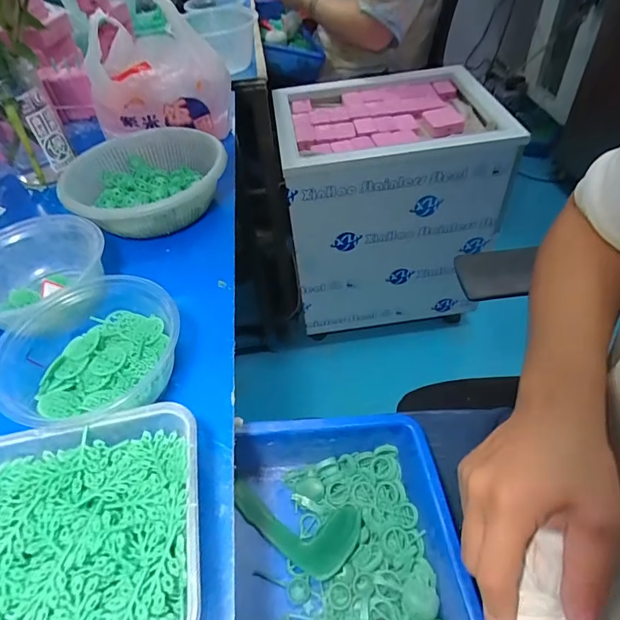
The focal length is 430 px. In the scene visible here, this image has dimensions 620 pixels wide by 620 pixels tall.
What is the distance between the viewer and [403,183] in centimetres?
92.5

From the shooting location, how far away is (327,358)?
1.310 metres

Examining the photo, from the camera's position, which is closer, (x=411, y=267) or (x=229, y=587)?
(x=229, y=587)

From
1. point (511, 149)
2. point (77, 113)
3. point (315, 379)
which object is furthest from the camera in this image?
point (315, 379)

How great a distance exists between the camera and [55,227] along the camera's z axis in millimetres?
447

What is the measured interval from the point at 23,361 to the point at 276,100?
0.960 meters

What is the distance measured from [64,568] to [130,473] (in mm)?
58

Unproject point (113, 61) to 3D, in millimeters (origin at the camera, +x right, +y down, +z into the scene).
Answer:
(-288, -365, 638)

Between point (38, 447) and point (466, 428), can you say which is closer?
point (38, 447)

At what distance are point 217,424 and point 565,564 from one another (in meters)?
0.238

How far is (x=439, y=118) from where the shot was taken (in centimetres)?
102.5

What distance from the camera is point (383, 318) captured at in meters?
1.259

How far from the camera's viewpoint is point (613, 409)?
10.58 inches

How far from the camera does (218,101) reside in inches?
24.34

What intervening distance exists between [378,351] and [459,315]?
0.259 meters

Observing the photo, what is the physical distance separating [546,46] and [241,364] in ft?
5.483

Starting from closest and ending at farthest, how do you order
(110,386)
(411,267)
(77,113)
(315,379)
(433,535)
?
(110,386), (433,535), (77,113), (411,267), (315,379)

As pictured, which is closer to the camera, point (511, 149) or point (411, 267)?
point (511, 149)

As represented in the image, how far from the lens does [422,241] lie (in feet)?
3.459

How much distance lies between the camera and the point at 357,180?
0.912 meters

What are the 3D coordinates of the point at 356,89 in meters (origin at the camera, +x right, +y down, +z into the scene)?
(0.123, -0.586, 1.152)

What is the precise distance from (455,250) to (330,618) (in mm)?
897

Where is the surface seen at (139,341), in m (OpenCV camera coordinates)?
(-0.141, 0.026, 0.359)
